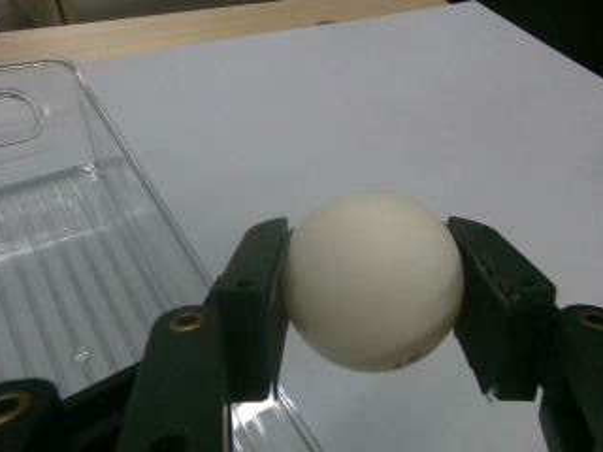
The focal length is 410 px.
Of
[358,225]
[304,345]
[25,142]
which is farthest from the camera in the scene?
[25,142]

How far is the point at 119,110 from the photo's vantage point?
1.018ft

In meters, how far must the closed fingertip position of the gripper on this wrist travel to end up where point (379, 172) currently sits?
0.210

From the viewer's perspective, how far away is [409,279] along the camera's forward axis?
0.066 metres

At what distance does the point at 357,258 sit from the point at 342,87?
13.34 inches

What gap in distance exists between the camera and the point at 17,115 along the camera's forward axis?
235 mm

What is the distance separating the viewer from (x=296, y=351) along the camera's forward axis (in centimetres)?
21.5

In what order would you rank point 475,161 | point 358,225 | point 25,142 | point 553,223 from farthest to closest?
point 475,161, point 553,223, point 25,142, point 358,225

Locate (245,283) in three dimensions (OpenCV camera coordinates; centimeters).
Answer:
(-1.0, 1.1, 7.6)

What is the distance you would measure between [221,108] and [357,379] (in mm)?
230

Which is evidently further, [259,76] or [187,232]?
[259,76]

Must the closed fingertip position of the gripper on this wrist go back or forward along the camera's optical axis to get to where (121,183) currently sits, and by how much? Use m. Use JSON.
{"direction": "forward", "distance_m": 0.104}

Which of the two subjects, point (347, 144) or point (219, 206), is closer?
point (219, 206)

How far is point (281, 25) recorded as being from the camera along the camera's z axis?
47.3 cm

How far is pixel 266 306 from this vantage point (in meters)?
0.075

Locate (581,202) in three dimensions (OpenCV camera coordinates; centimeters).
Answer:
(23.5, -2.0, 32.7)

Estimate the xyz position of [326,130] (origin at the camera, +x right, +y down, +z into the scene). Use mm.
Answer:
(21, -78, 334)

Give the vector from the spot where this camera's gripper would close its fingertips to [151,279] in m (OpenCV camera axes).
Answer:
(-0.098, 0.022, 0.116)

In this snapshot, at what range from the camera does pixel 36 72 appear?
8.48 inches

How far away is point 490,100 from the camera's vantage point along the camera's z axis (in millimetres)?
407

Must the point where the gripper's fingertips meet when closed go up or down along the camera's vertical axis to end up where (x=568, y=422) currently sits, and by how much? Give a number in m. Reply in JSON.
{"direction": "down", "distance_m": 0.024}

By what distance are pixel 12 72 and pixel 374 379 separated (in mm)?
239

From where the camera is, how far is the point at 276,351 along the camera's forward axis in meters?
0.083

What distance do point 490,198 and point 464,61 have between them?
0.710 ft

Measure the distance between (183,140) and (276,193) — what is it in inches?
3.16

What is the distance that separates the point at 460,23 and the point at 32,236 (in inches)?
20.55

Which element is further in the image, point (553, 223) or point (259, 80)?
point (259, 80)
